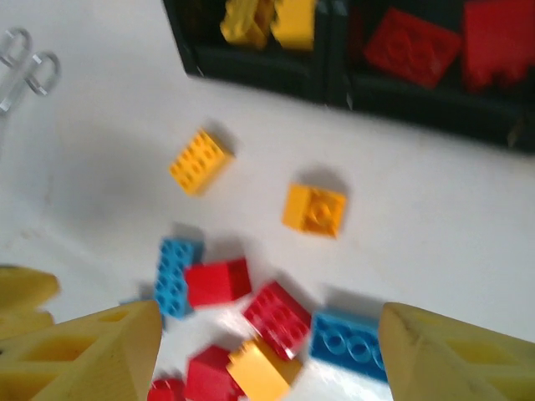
Q: Camera's-eye view: which sideways move, left or right, would carry the gripper clear of the yellow lego located at 201,162?
A: Right.
Q: Answer true or false: in the wrist camera view, the gripper is to the right of the yellow lego located at 201,162.
A: True.
Q: If you spun the picture half a turn, which of the blue lego located at 179,254 or the yellow lego located at 201,162 would sit lower in the frame?
A: The yellow lego.
Q: If the blue lego located at 179,254 tows the yellow brick located at 314,209 behind it, which way is the pair heading in the image, right or left?
A: Left.
Q: Counting pixel columns from the left edge, does the blue lego located at 179,254 sit in a higher-numbered column than the yellow brick located at 314,209?
A: No.
